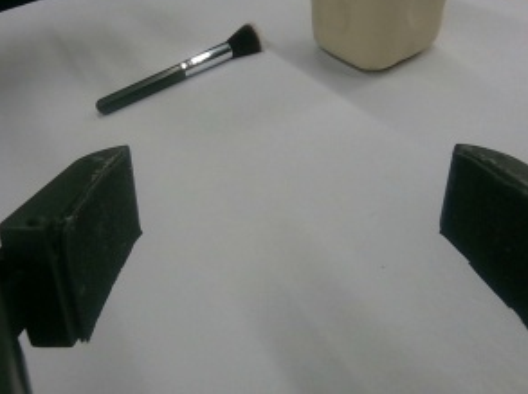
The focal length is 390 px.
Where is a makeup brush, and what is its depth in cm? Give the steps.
Pixel: (242, 44)
Edge pixels: (103, 112), (256, 36)
Size in pixels = sqrt((256 - 103)^2 + (112 - 36)^2) = 171 px
True size ≈ 14.2 cm
Depth = focal length * true size / size in pixels = 390 * 14.2 / 171 = 32.4 cm
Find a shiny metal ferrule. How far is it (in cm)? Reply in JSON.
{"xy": [218, 54], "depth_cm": 33.5}
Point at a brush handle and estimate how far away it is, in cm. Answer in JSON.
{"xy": [163, 80], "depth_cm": 31.4}
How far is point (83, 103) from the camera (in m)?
0.32
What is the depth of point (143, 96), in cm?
31.1
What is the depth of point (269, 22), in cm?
38.1
